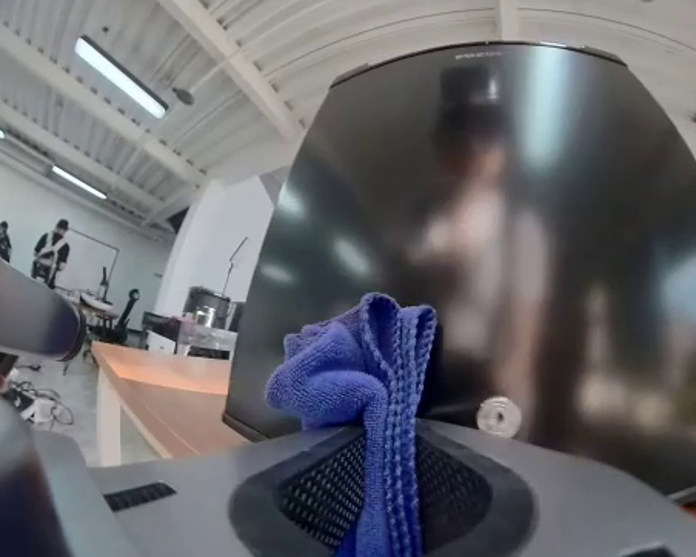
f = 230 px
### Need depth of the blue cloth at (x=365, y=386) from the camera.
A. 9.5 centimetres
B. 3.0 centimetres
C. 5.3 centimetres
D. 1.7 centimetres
A. 9.5 centimetres

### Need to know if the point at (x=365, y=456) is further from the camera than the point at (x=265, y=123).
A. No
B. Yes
A. No

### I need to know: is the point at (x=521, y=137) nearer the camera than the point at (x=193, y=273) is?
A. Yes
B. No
A. Yes

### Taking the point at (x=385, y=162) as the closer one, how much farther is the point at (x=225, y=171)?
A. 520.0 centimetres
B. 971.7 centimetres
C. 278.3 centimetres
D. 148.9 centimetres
C. 278.3 centimetres

